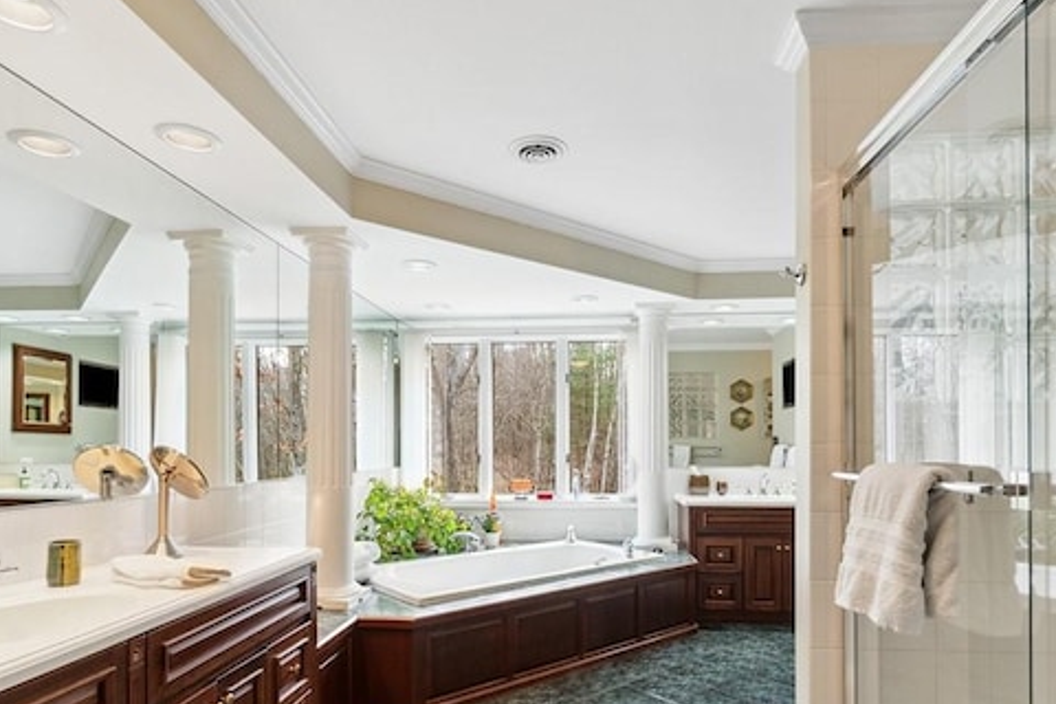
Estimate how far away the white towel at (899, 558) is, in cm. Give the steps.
Endpoints: (897, 462), (897, 633)
Real span ≈ 40.2 cm
Span in pixels = 633 − 462 = 171 px
Focal length ≈ 630 px
Distance = focal length × real span ÷ span in pixels = 630 × 40.2 ÷ 171 = 148.1 cm
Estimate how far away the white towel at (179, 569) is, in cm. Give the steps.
Endpoints: (111, 569), (231, 574)
Real span ≈ 35.0 cm
Span in pixels = √((231 − 111)² + (574 − 569)²) = 120 px
Distance = focal length × real span ÷ span in pixels = 630 × 35.0 ÷ 120 = 183.8 cm
